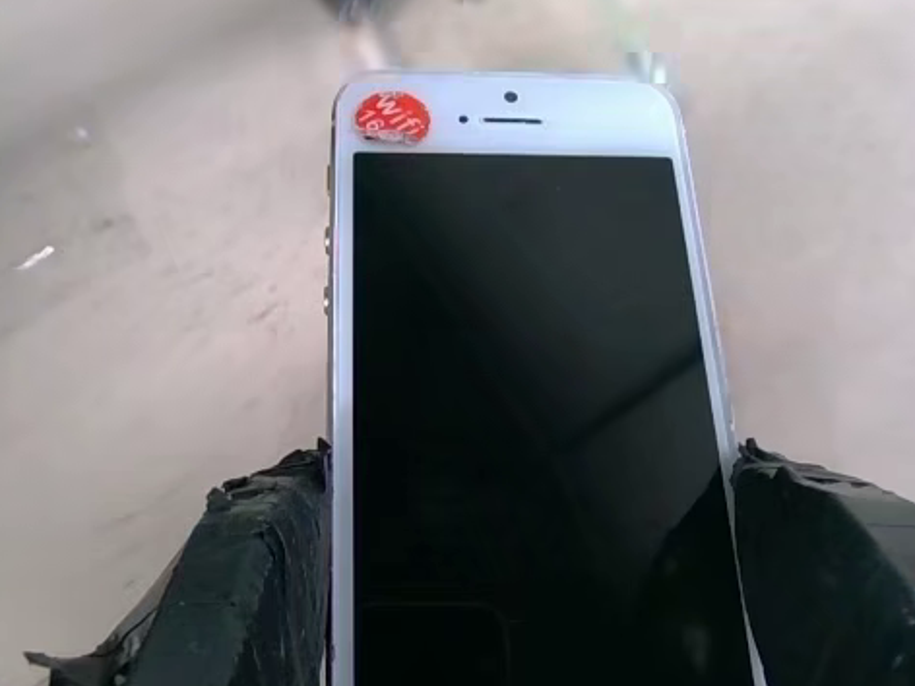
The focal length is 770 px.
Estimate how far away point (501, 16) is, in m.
0.204
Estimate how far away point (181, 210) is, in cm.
18.7
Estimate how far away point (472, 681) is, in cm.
8.8
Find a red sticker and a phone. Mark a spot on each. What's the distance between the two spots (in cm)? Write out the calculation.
Red sticker: at (392, 115), depth ≈ 11.4 cm
Phone: at (530, 446), depth ≈ 9.8 cm
Offset in the image plane ≈ 5.3 cm
Depth offset = 11.4 - 9.8 = 1.6 cm
Distance = √(offset in the image plane² + depth offset²) = √(5.3² + 1.6²) = 5.5 cm
